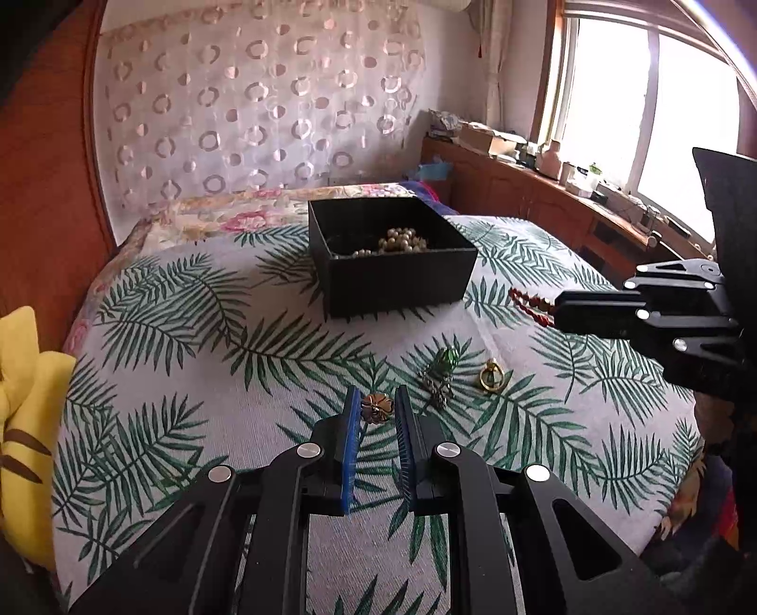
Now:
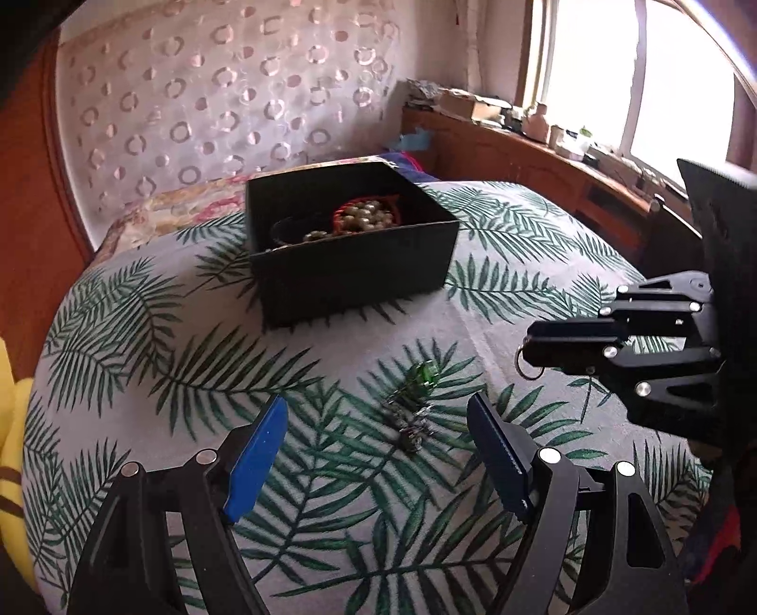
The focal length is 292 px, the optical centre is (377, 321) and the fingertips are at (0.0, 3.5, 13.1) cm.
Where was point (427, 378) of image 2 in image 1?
[450, 358]
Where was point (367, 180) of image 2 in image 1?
[406, 211]
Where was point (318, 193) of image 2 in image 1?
[366, 217]
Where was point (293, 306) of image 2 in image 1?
[350, 303]
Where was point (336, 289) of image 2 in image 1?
[385, 292]
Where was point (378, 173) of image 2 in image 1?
[415, 206]
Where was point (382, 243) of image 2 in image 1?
[421, 261]
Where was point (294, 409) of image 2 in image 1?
[353, 374]
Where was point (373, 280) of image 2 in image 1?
[411, 289]
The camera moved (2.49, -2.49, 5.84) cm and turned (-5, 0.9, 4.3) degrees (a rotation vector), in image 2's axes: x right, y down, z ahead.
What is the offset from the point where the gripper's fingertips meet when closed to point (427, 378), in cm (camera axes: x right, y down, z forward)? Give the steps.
Match in image 1: (450, 358)
Lens distortion: small
With the camera's turn undone = (450, 358) rotated by (5, -0.9, -4.3) degrees = (446, 327)
Parallax in y = 327 − 378 = -51 px
Pixels from centre = 327 − 321 = 6 px
Depth = (focal length × move down − pixels from centre × move ahead) ÷ parallax = (292 × (-2.49) − 6 × 5.84) ÷ (-51) = (-727.08 − 35.04) ÷ (-51) = -762.12 ÷ (-51) = 14.9 cm
Right of the camera = (x − centre x) × depth ÷ focal length = (427 − 377) × 14.9 ÷ 292 = 2.6 cm
Down from the camera = (y − centre y) × depth ÷ focal length = (378 − 321) × 14.9 ÷ 292 = 2.9 cm
From the fingertips = (right, down, depth) − fingertips = (2.6, 2.9, 14.9) − (0.0, 3.5, 13.1) = (2.6, -0.6, 1.8) cm
Is that point where the fingertips would close? no
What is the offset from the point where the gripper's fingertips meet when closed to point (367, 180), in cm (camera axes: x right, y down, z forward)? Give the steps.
Match in image 1: (406, 211)
Lens distortion: too large to triangulate
Estimated depth ≈ 24.5 cm
Right of the camera ≈ -1.0 cm
Down from the camera ≈ -13.0 cm
From the fingertips = (right, down, depth) − fingertips = (-1.0, -13.0, 24.5) − (0.0, 3.5, 13.1) = (-1.0, -16.5, 11.4) cm
Is that point where the fingertips would close? no
